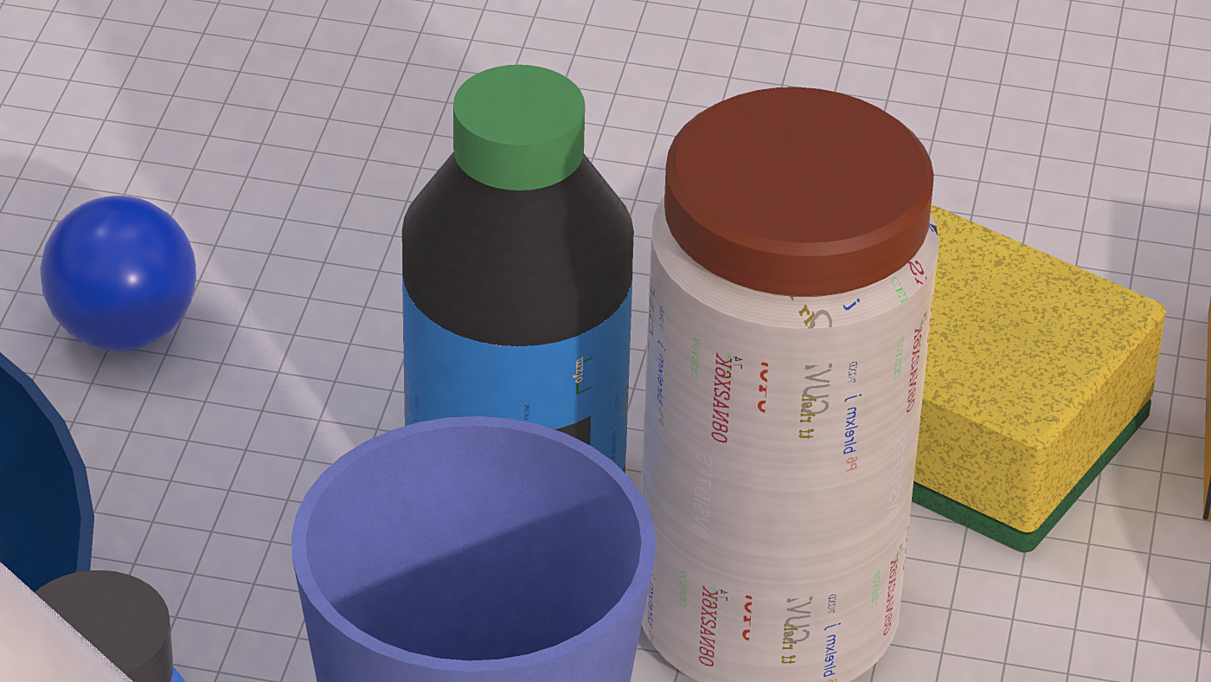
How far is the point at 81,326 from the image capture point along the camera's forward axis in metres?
0.942

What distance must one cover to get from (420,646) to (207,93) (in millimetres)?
272

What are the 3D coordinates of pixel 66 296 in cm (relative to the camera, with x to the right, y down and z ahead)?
(-13.6, -1.1, 93.9)

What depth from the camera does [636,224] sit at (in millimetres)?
1006

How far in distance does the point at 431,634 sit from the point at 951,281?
18.6 cm

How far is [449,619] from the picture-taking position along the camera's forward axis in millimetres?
820

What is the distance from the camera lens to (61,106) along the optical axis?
1.039m

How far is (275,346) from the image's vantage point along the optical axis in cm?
96.5

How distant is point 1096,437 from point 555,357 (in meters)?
0.147

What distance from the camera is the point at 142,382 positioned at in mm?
953

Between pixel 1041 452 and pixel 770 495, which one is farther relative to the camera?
pixel 1041 452

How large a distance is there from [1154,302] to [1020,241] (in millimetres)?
82

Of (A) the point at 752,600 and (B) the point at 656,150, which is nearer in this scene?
(A) the point at 752,600

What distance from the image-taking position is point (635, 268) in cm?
99.2

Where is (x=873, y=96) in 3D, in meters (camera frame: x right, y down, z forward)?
(0.076, -0.069, 1.051)

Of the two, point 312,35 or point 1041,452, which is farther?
point 312,35

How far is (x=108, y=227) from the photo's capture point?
93.8cm

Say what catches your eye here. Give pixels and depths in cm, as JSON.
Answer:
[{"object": "jar", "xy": [784, 384], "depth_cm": 80.2}]
